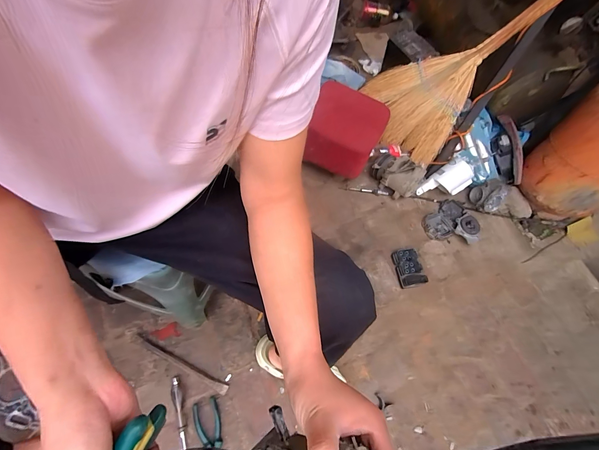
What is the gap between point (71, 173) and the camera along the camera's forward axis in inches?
9.68

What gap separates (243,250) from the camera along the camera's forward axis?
413 millimetres

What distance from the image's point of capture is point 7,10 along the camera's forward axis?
14.4 centimetres

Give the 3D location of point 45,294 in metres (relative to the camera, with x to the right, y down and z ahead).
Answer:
(-0.229, 0.062, 0.262)

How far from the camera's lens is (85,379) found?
0.796 feet

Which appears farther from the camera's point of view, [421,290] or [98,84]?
[421,290]

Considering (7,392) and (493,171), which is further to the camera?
(493,171)

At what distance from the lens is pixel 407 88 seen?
43.44 inches

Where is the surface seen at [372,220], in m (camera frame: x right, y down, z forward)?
(0.265, -0.015, 1.055)

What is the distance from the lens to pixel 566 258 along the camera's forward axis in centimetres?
110.0

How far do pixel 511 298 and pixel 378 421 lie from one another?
39.11 inches

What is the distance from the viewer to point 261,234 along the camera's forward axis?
0.358 m

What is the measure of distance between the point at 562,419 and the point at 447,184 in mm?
773

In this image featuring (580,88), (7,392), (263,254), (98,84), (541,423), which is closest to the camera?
(98,84)

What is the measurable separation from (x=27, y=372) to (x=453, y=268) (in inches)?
42.79

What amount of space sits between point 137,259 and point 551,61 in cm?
147.7

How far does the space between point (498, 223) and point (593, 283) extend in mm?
371

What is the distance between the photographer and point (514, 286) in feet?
3.309

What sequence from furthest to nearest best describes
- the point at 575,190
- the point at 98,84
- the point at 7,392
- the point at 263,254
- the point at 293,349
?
1. the point at 575,190
2. the point at 7,392
3. the point at 263,254
4. the point at 293,349
5. the point at 98,84

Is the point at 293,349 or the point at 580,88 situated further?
the point at 580,88

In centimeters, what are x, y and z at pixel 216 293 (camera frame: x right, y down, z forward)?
(-24.0, 19.9, 84.1)

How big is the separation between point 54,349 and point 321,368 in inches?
9.07

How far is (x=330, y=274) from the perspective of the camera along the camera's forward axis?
1.252 ft
